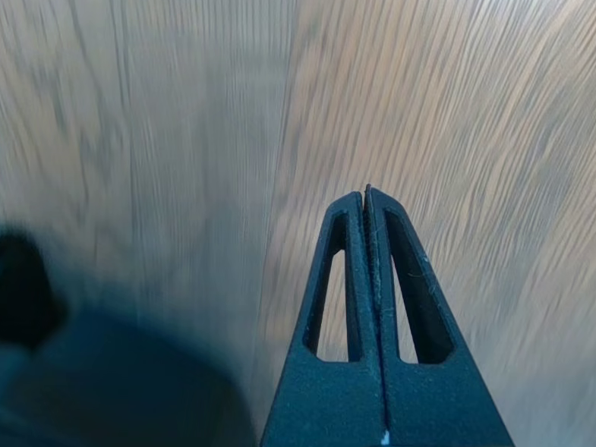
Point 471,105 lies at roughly 36.6 cm from the camera.
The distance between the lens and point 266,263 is 46.4 cm.
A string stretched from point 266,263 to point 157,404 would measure 15.1 cm.
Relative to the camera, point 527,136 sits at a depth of 37.2 cm.
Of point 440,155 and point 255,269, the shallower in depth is point 440,155.
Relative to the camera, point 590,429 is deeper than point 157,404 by 13.8 cm.
